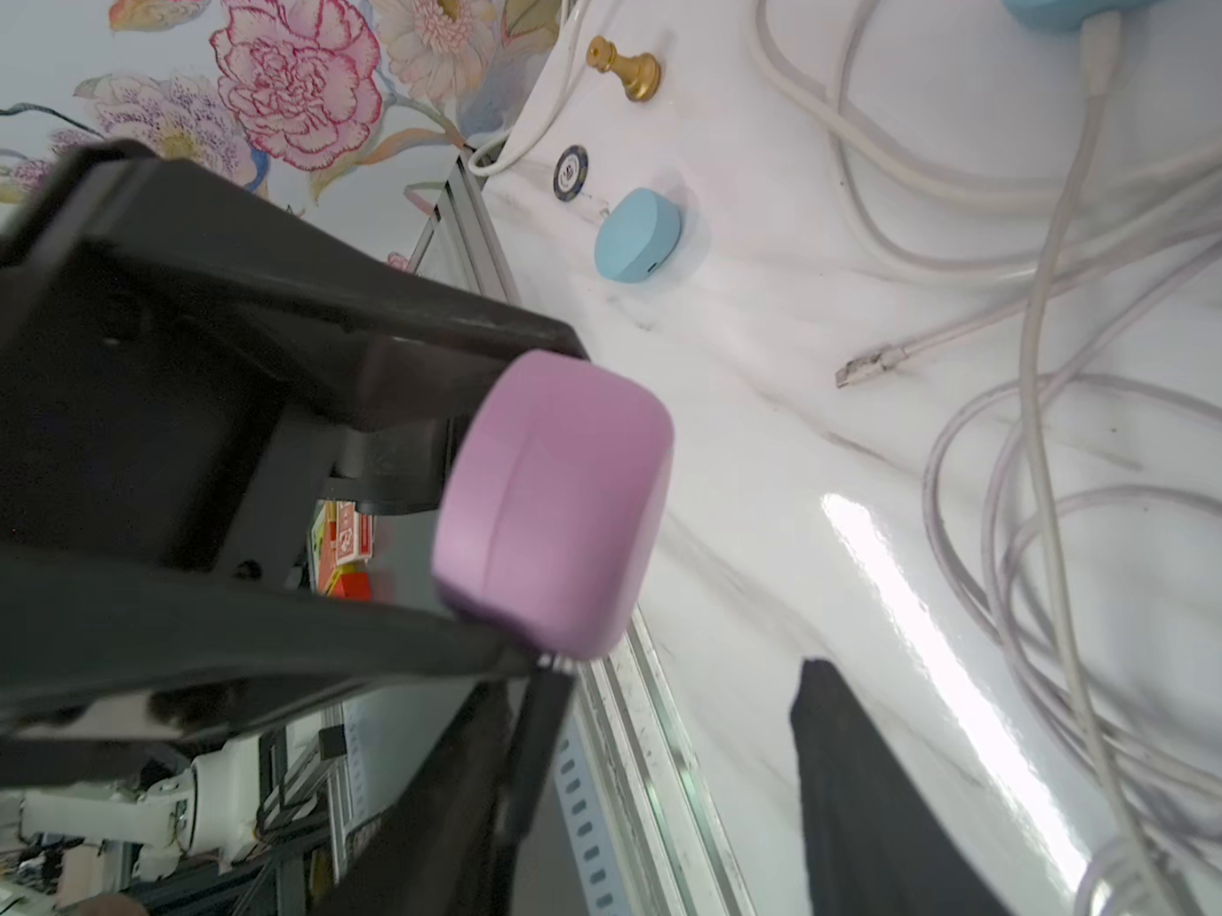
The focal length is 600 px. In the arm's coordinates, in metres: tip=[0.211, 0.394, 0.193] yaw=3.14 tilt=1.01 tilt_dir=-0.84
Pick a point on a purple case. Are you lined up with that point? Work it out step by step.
Purple case: pixel (560, 473)
Where the gripper would land if it went straight down: (636, 715)
Gap right in the picture ≈ 0.011 m, after correcting for the viewing angle (in raw pixels, the point is left of the landing spot)
Gap up in the picture ≈ 0.034 m
Picture right, in the arm's axes = (cos(yaw), sin(yaw)) = (cos(3.14), sin(3.14)) = (-1.000, 0.002)
Picture up, in the arm's axes = (-sin(yaw), cos(yaw)) = (-0.002, -1.000)
Move = gap right * picture right + gap up * picture up = 0.011 * (-1.000, 0.002) + 0.034 * (-0.002, -1.000) = (-0.011, -0.034) m
Goal = tip + move = (0.211, 0.394) + (-0.011, -0.034) = (0.200, 0.360) m
Distance to move = sqrt((-0.011)^2 + (-0.034)^2) = 0.036 m
Lined up (within 0.02 m)? 0.036 >= 0.02, so no
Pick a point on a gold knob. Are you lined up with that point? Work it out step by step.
Gold knob: pixel (637, 69)
Where the gripper would land if it went straight down: (636, 715)
Gap right in the picture ≈ -0.168 m
Gap up in the picture ≈ 0.291 m
Picture right, in the arm's axes = (cos(yaw), sin(yaw)) = (cos(3.14), sin(3.14)) = (-1.000, 0.002)
Picture up, in the arm's axes = (-sin(yaw), cos(yaw)) = (-0.002, -1.000)
Move = gap right * picture right + gap up * picture up = -0.168 * (-1.000, 0.002) + 0.291 * (-0.002, -1.000) = (0.167, -0.291) m
Goal = tip + move = (0.211, 0.394) + (0.167, -0.291) = (0.378, 0.103) m
Distance to move = sqrt(0.167^2 + (-0.291)^2) = 0.336 m
Lined up (within 0.02 m)? 0.336 >= 0.02, so no
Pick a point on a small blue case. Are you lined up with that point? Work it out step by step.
Small blue case: pixel (643, 225)
Where the gripper would land if it went straight down: (636, 715)
Gap right in the picture ≈ -0.156 m
Gap up in the picture ≈ 0.185 m
Picture right, in the arm's axes = (cos(yaw), sin(yaw)) = (cos(3.14), sin(3.14)) = (-1.000, 0.002)
Picture up, in the arm's axes = (-sin(yaw), cos(yaw)) = (-0.002, -1.000)
Move = gap right * picture right + gap up * picture up = -0.156 * (-1.000, 0.002) + 0.185 * (-0.002, -1.000) = (0.156, -0.185) m
Goal = tip + move = (0.211, 0.394) + (0.156, -0.185) = (0.367, 0.209) m
Distance to move = sqrt(0.156^2 + (-0.185)^2) = 0.242 m
Lined up (within 0.02 m)? 0.242 >= 0.02, so no
